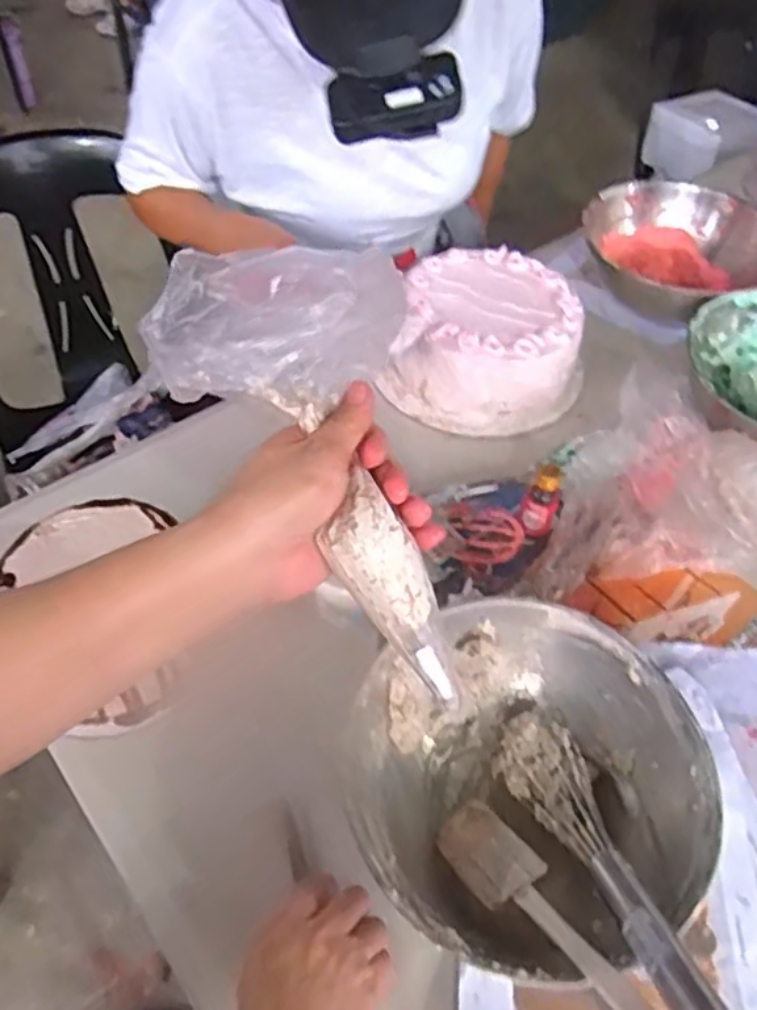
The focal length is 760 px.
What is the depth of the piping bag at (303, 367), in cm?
38.2
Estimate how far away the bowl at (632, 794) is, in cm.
52.7
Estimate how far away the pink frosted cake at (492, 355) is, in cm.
84.0
